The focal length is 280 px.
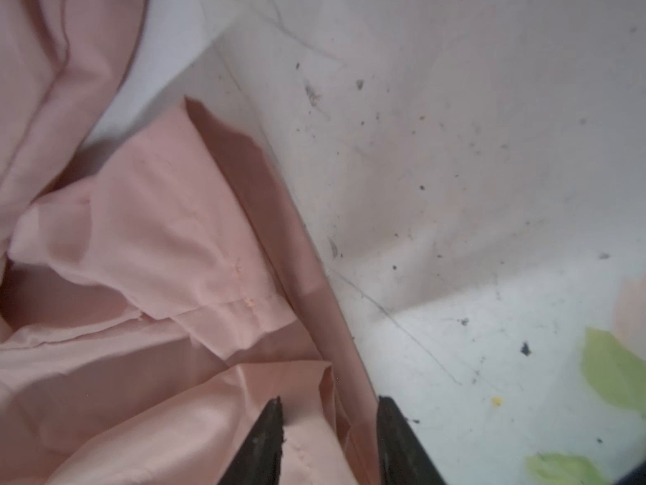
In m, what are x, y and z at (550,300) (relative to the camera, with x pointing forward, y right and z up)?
(0.102, 0.086, -0.021)

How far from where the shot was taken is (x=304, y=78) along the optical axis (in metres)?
0.10

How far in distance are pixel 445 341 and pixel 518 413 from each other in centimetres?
4.5

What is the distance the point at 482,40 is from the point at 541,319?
95 mm

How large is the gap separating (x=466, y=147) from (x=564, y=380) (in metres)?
0.10

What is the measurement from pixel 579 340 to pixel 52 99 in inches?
8.41

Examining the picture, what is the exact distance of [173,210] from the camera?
0.355 ft

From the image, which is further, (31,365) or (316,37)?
(31,365)

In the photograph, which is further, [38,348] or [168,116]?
[38,348]

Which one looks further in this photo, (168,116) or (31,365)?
(31,365)

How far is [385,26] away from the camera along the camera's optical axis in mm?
92

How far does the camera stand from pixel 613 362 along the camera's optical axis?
4.06 inches

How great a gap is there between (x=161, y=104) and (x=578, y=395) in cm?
20.0

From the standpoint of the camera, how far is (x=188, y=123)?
0.10m

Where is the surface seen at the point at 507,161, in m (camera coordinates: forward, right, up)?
(0.094, 0.063, 0.025)

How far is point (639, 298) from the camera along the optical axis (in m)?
0.10

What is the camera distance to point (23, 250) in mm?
121

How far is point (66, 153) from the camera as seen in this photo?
4.53 inches

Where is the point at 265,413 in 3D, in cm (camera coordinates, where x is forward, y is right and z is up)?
(8.2, -1.7, -4.8)

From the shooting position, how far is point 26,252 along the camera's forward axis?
122 mm
